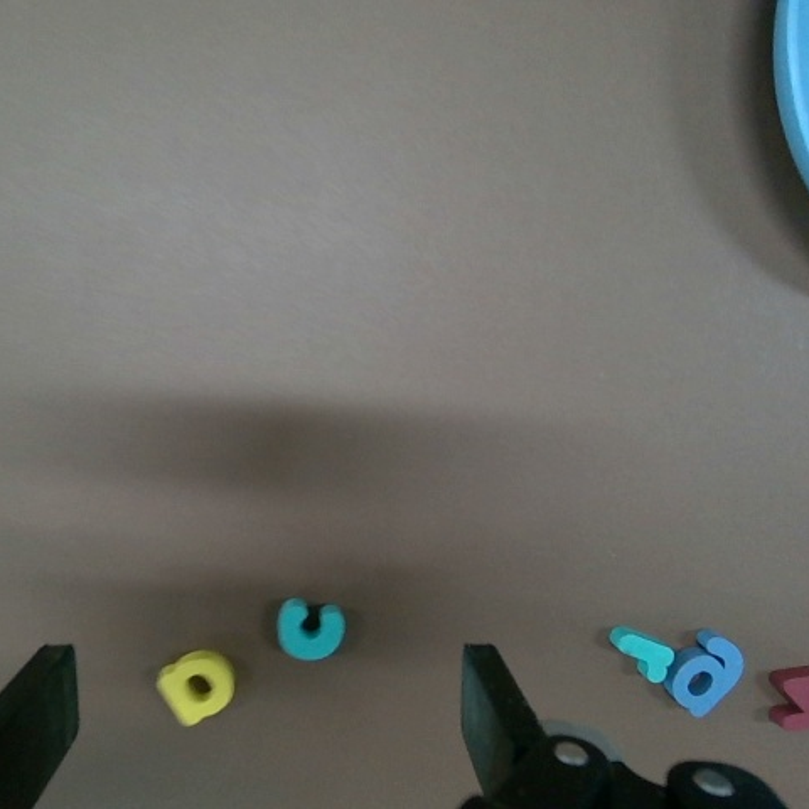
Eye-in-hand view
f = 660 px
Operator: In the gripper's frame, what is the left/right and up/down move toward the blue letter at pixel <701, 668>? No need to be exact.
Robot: 17 centimetres to the right, 5 centimetres down
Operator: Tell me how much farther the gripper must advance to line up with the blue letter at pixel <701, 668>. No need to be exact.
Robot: 10 centimetres
